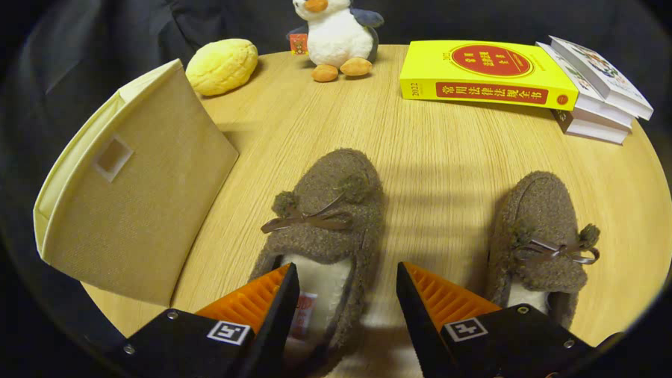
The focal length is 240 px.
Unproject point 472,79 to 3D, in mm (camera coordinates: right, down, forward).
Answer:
(180, -163, 256)

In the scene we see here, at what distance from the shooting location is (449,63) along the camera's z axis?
29.2cm

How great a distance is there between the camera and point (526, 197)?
154 mm

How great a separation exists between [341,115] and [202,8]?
84.7cm

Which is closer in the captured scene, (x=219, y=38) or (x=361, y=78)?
(x=361, y=78)

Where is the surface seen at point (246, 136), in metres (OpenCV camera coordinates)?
(-0.142, -0.093, 0.361)

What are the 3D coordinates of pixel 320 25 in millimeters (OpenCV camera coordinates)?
(-30, -316, 326)

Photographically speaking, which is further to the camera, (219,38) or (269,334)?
(219,38)

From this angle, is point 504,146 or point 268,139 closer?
point 504,146

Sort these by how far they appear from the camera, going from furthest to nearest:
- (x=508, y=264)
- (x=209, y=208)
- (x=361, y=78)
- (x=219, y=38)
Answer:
(x=219, y=38)
(x=361, y=78)
(x=209, y=208)
(x=508, y=264)

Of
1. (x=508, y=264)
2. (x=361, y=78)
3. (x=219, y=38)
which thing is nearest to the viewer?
(x=508, y=264)

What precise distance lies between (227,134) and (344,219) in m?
0.310

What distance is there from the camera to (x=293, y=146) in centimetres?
31.9

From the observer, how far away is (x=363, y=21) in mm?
313

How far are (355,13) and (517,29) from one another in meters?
0.394

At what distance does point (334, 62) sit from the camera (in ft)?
1.215

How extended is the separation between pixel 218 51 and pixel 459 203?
52.5cm

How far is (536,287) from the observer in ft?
0.367

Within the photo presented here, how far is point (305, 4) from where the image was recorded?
285mm

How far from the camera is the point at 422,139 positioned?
0.277m

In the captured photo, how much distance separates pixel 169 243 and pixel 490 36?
2.420 ft

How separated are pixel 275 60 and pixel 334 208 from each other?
58.0 cm

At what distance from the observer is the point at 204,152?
0.258m
